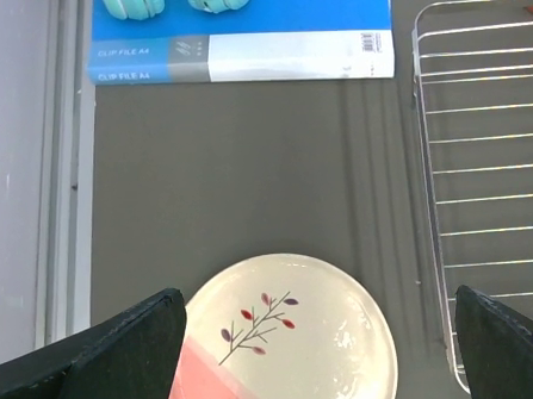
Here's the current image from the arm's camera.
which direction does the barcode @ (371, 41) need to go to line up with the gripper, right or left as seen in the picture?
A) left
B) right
A) left
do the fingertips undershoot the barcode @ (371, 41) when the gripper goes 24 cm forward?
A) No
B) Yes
B) Yes
